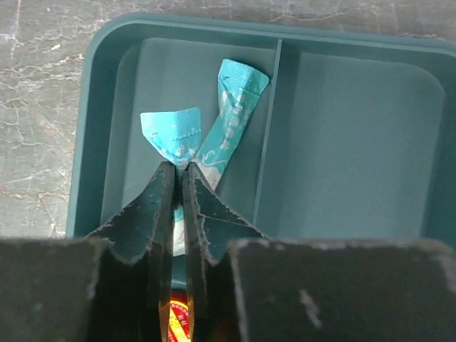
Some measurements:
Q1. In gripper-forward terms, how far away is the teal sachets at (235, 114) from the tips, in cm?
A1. ~3.0 cm.

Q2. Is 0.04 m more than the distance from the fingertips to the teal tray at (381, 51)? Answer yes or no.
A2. No.

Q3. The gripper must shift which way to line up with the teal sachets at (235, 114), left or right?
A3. Right.

